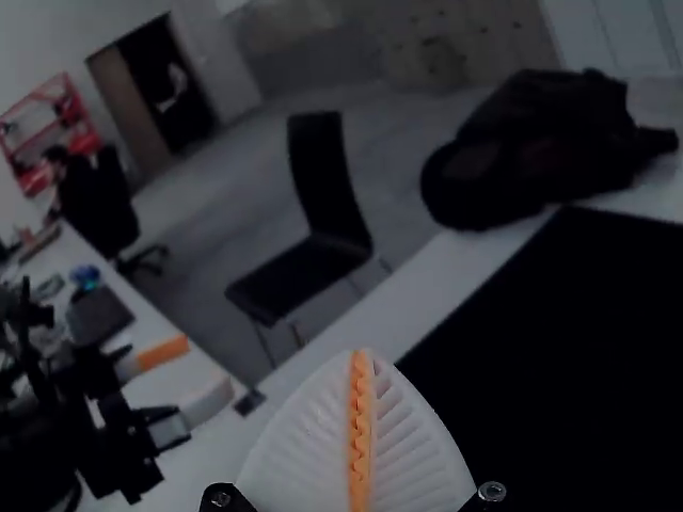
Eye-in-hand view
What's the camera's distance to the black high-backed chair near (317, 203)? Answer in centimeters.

193.6

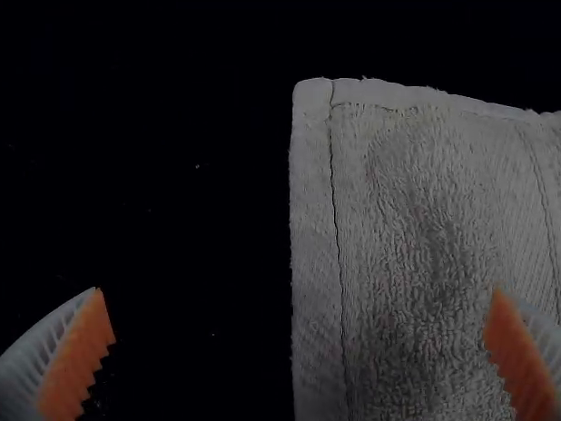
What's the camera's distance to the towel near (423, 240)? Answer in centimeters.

14.1

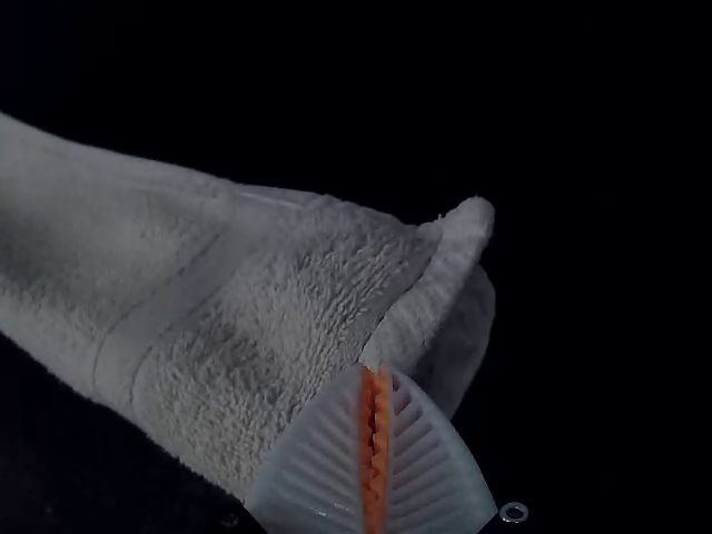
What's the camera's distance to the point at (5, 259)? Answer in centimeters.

16.7

